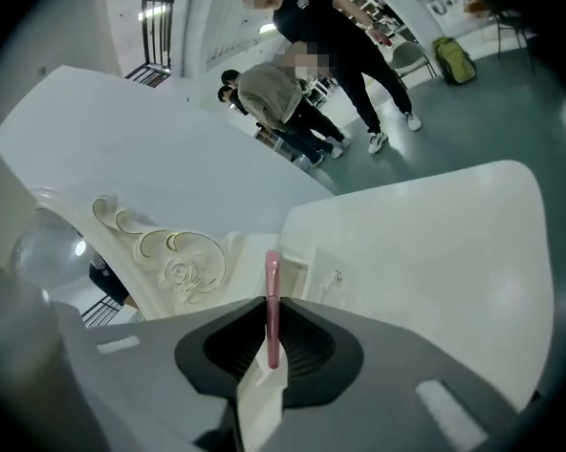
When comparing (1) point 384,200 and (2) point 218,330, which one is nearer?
(2) point 218,330

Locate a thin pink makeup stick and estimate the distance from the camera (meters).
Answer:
[272, 308], 0.098 meters

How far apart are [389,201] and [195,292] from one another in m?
0.366

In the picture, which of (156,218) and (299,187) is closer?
(156,218)

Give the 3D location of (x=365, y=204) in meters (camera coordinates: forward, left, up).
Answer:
(0.203, -0.125, 0.032)

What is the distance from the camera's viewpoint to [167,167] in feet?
0.890

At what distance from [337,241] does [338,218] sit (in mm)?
42

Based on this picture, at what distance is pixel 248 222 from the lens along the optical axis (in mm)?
352

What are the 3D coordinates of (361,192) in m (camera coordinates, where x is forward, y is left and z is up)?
(0.221, -0.130, 0.055)

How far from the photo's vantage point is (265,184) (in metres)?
0.394

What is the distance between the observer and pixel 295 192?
44.1 centimetres

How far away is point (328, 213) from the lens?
268 millimetres

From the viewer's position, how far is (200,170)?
12.28 inches

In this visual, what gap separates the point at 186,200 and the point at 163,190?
61mm

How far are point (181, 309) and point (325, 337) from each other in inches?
12.05

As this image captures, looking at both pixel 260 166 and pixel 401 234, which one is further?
pixel 260 166

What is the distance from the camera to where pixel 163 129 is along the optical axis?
0.266 metres

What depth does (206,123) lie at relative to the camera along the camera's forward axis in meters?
0.328

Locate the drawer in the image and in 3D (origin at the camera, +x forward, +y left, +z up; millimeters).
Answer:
(300, 263), at (167, -21, -44)
